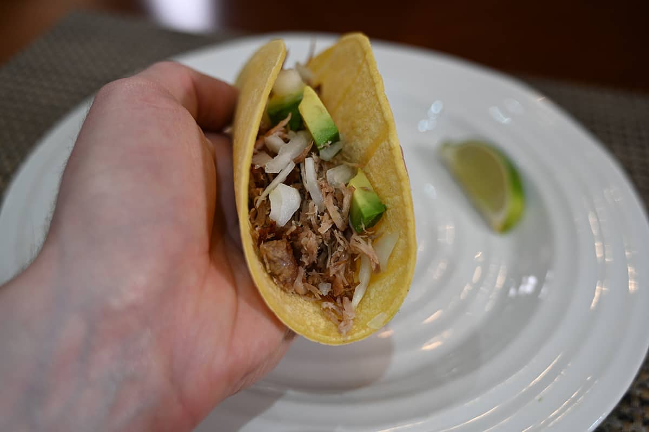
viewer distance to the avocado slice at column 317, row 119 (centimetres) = 19.1
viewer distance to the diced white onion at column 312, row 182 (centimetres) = 18.8
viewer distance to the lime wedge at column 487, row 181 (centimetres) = 27.5
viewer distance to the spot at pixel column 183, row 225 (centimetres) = 16.5
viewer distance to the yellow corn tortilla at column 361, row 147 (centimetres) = 19.3
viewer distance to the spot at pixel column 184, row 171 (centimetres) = 17.1
